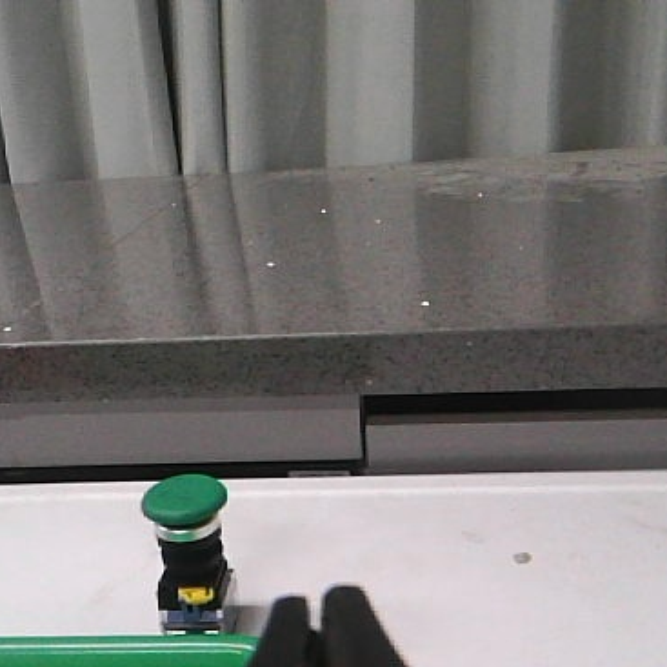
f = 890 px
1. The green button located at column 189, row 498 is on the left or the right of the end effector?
Left
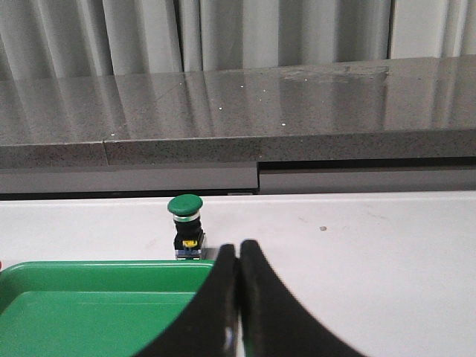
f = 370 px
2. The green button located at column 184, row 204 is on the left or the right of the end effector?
Left
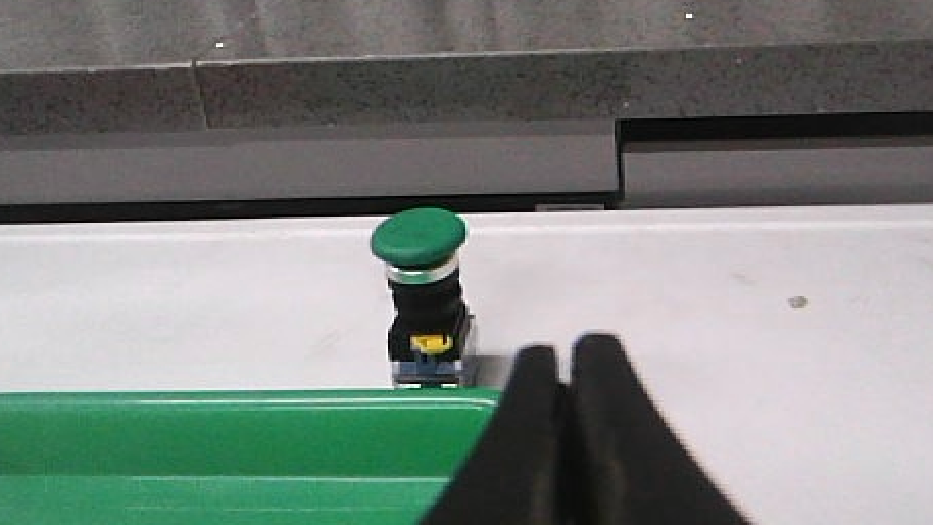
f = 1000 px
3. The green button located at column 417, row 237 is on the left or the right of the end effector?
Left
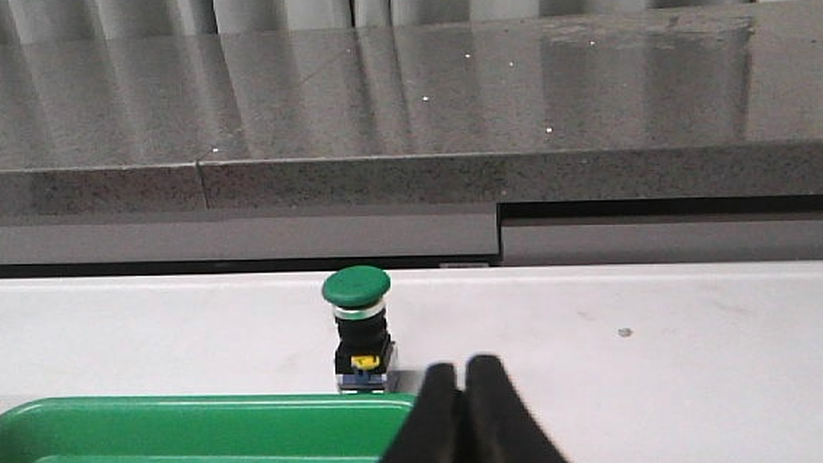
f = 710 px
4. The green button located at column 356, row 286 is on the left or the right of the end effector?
Left
